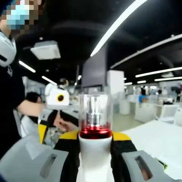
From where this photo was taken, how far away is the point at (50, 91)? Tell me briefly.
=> The camera sees the point at (50, 91) at a depth of 23.7 centimetres.
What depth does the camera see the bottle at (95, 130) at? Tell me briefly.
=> The distance from the camera to the bottle at (95, 130) is 7.7 centimetres.
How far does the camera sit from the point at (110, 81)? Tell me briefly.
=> In this image, the depth of the point at (110, 81) is roughly 449.4 centimetres.
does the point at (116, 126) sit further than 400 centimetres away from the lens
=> No
